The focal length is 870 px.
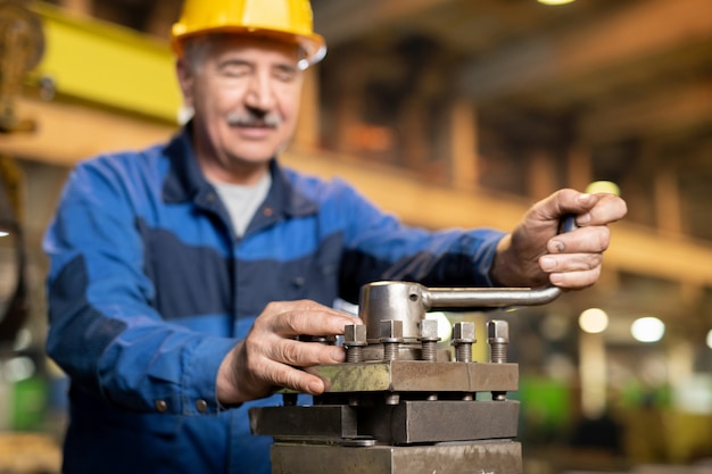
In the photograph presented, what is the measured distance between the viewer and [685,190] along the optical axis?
6441 mm

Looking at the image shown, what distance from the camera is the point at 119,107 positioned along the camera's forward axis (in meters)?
3.52

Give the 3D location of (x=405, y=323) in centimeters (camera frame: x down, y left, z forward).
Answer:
(10, -5, 96)

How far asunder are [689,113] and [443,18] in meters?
1.54

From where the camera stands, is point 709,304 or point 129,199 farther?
point 709,304

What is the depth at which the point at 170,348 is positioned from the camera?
3.67ft

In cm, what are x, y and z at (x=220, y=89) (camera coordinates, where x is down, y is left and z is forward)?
(-27, 25, 160)

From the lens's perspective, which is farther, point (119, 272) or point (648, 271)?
point (648, 271)

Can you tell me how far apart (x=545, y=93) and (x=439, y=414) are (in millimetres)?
4466

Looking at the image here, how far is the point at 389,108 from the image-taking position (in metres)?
5.86

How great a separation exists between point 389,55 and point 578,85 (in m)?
1.21

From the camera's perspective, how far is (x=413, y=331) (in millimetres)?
970

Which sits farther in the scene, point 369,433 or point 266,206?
point 266,206

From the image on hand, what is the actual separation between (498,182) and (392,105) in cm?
88

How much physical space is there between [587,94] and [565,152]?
1.29 feet

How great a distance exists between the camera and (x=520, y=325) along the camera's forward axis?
796 cm

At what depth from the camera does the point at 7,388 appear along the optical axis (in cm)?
729

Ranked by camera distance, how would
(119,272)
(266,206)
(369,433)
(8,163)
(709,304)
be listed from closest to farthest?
(369,433), (119,272), (266,206), (8,163), (709,304)

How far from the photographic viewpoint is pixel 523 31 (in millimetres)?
4738

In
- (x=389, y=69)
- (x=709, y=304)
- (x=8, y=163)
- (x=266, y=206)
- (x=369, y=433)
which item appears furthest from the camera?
(x=709, y=304)

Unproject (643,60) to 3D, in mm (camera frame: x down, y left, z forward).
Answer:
(-896, -1460, 4445)

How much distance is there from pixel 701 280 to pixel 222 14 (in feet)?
18.4

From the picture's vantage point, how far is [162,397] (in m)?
1.12
